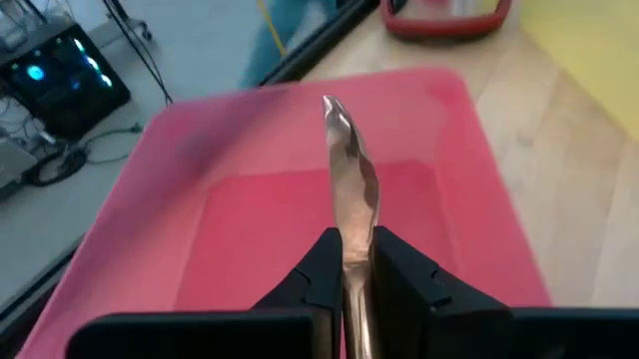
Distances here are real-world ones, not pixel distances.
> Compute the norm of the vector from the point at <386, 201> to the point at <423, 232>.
about 0.031 m
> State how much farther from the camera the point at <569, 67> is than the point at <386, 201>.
about 0.043 m
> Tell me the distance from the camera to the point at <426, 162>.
about 0.218 m
